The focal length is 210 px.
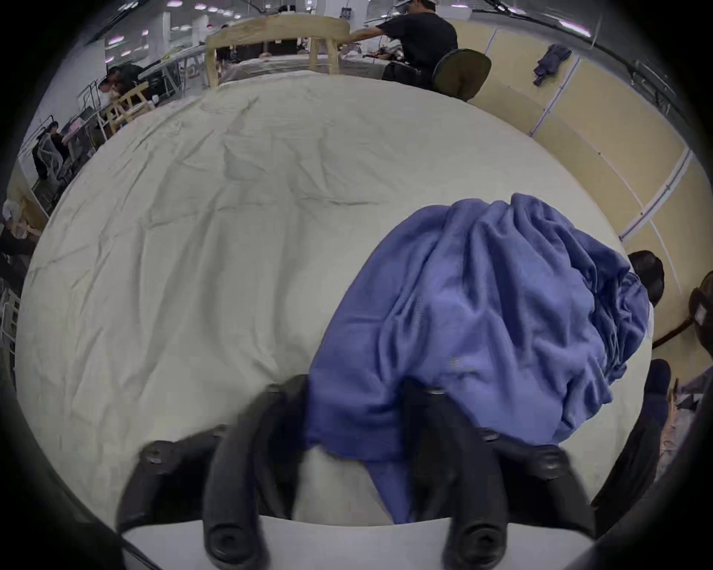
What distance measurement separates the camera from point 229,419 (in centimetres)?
8.1

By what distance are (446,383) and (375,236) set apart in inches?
4.29

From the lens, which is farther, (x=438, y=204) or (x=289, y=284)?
(x=438, y=204)

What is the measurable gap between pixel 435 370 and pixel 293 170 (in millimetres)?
194

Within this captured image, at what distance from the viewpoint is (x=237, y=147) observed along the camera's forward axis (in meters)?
0.176

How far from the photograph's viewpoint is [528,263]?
0.439ft

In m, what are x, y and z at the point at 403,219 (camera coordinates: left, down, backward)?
(-0.035, -0.051, -0.154)

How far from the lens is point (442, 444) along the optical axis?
8.0 centimetres

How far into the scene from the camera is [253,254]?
0.403ft

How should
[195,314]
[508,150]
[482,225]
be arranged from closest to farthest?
[195,314] < [482,225] < [508,150]

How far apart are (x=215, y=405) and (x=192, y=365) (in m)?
0.026

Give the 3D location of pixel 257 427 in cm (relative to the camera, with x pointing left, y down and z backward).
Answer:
(5.0, 7.2, -8.4)

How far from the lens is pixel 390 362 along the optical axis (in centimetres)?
12.7

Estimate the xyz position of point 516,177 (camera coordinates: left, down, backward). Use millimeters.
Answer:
(-265, -180, -255)

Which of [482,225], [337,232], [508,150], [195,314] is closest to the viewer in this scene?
[195,314]

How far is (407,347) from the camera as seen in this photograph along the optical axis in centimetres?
13.0

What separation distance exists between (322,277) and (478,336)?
0.370 ft

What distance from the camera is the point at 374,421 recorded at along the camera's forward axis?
0.369 feet

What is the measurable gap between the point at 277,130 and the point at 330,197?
0.496ft

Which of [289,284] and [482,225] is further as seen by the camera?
[482,225]

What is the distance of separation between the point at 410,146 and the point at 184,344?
11.55 inches

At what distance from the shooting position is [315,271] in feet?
0.407

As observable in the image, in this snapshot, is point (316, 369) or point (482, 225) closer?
point (316, 369)
